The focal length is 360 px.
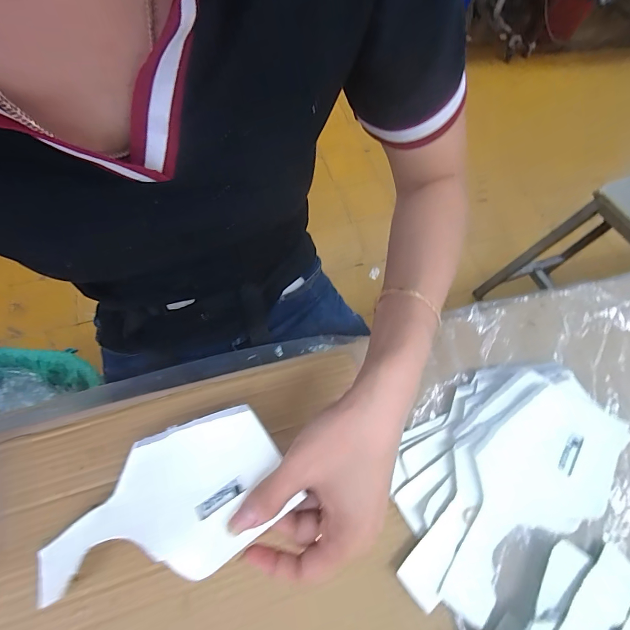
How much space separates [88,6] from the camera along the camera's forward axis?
0.495 ft

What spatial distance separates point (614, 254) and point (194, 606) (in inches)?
73.44

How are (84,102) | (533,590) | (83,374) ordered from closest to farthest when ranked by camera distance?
(84,102)
(533,590)
(83,374)

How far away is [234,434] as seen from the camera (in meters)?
0.242

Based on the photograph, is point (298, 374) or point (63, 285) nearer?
point (298, 374)

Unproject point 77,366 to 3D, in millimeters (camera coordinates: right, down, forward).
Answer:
(-466, 101, 701)

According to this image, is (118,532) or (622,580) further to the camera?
(622,580)

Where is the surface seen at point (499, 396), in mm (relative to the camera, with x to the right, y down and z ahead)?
(167, 74, 325)

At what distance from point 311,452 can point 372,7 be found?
0.240 meters

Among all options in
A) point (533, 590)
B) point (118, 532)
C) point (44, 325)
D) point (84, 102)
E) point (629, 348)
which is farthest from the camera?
point (44, 325)

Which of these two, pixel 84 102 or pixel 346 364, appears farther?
pixel 346 364

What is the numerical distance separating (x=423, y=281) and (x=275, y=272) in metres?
0.201

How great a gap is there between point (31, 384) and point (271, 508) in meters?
0.772

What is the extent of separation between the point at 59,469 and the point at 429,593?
0.299 m

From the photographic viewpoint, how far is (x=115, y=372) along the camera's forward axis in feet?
1.437

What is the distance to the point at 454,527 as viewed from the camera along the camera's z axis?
0.907 ft

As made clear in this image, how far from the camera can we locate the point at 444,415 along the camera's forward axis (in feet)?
1.074

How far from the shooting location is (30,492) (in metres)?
0.276

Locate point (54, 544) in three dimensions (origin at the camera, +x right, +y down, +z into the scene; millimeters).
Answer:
(-187, 165, 257)

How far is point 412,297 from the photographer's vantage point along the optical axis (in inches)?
9.79

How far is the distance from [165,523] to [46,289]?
1197 mm

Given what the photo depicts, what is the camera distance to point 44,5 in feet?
0.482

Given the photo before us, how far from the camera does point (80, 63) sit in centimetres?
16.6
